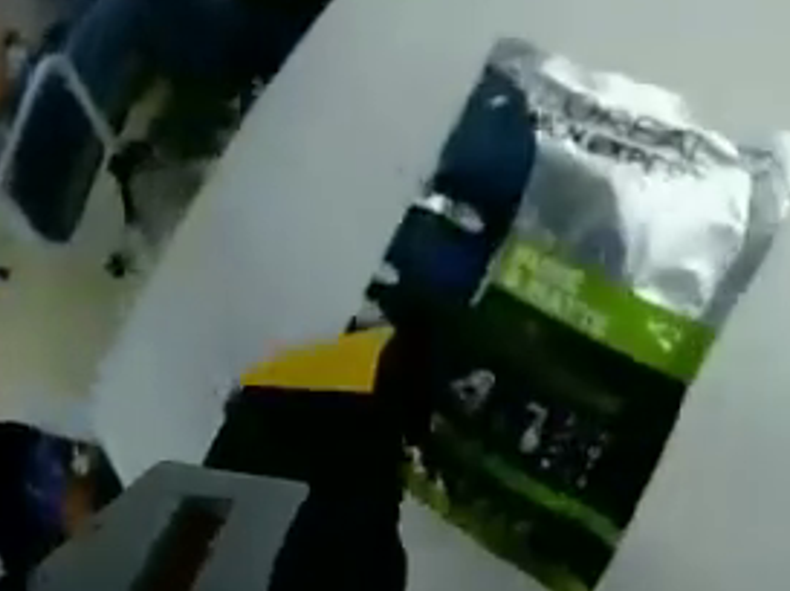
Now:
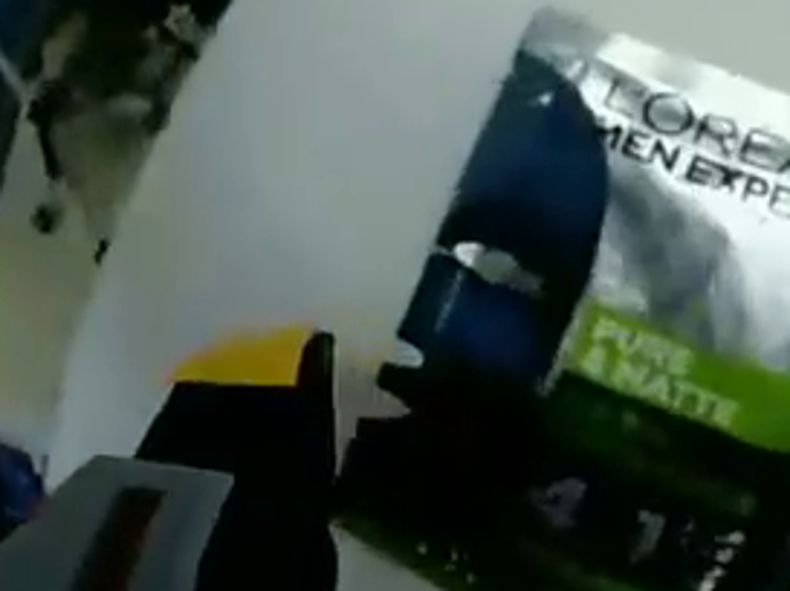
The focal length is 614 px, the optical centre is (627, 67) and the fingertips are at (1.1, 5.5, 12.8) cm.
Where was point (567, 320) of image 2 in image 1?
[495, 249]
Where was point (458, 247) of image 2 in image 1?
[432, 199]
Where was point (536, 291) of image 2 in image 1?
[478, 229]
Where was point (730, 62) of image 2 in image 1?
[634, 71]
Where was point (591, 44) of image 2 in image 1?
[536, 62]
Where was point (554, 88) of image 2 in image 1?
[507, 91]
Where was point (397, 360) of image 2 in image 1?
[382, 278]
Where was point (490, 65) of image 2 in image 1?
[466, 77]
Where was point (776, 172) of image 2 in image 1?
[654, 146]
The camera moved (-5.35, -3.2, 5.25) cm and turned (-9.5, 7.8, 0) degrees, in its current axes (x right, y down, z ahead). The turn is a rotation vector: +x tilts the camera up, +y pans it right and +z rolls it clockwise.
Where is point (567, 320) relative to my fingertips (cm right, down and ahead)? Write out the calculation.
In image 1: (495, 249)
Lens distortion: noticeable, but triangulation still works here
Without the rotation = (495, 249) rotated by (9.5, -7.8, 0) degrees = (411, 147)
Shift in y = 147 - 320 = -173 px
Pixels from centre = 147 - 67 = 80 px
Depth = (focal length * move down - pixels from centre * move ahead) / shift = (614 * (-3.2) - 80 * 5.25) / (-173) = (-1964.8 - 420) / (-173) = -2384.8 / (-173) = 13.8 cm
Right of the camera ~ -1.4 cm
Down from the camera ~ 6.1 cm
Offset = (right, down, depth) - fingertips = (-1.4, 6.1, 13.8) - (1.1, 5.5, 12.8) = (-2.5, 0.6, 1.0) cm
Between the fingers? maybe
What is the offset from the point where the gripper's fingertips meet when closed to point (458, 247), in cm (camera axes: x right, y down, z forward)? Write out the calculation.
In image 1: (432, 199)
Lens distortion: small
Without the rotation = (432, 199) rotated by (9.5, -7.8, 0) degrees = (341, 99)
Shift in y = 99 - 247 = -148 px
Pixels from centre = 99 - 67 = 32 px
Depth = (focal length * move down - pixels from centre * move ahead) / shift = (614 * (-3.2) - 32 * 5.25) / (-148) = (-1964.8 - 168) / (-148) = -2132.8 / (-148) = 14.4 cm
Right of the camera ~ -4.2 cm
Down from the camera ~ 4.5 cm
Offset = (right, down, depth) - fingertips = (-4.2, 4.5, 14.4) - (1.1, 5.5, 12.8) = (-5.3, -1.0, 1.6) cm
Between the fingers? no
